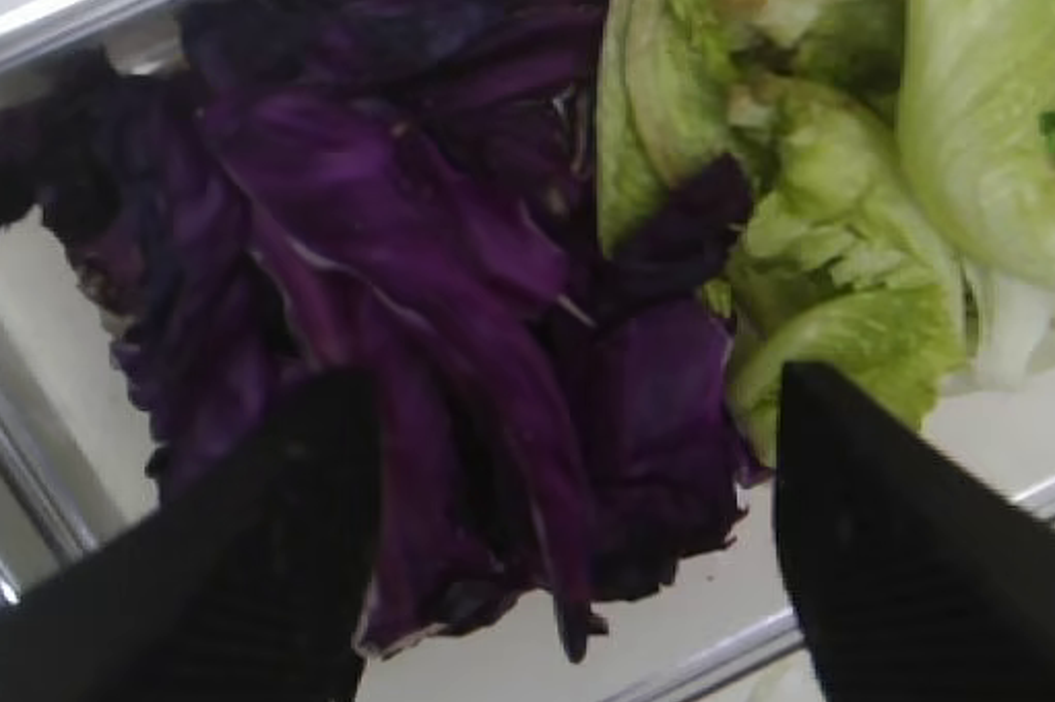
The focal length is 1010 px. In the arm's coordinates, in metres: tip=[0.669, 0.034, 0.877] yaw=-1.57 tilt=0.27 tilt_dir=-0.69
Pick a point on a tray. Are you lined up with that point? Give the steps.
Tray: at (7, 335)
Going straight down, the gripper lands at: (523, 323)
Gap right in the image ≈ -0.090 m
Gap up in the image ≈ -0.006 m
Image right, in the arm's axes = (cos(yaw), sin(yaw)) = (cos(-1.57), sin(-1.57)) = (0.001, -1.000)
Image up, in the arm's axes = (-sin(yaw), cos(yaw)) = (1.000, 0.001)
Move = gap right × image right + gap up × image up = -0.090 × (0.001, -1.000) + (-0.006) × (1.000, 0.001) = (-0.006, 0.090) m
Target = tip + move = (0.669, 0.034) + (-0.006, 0.090) = (0.663, 0.124) m
Distance to move = √((-0.006)² + 0.090²) = 0.090 m
Lined up (within 0.02 m)? 0.090 ≥ 0.02, so no
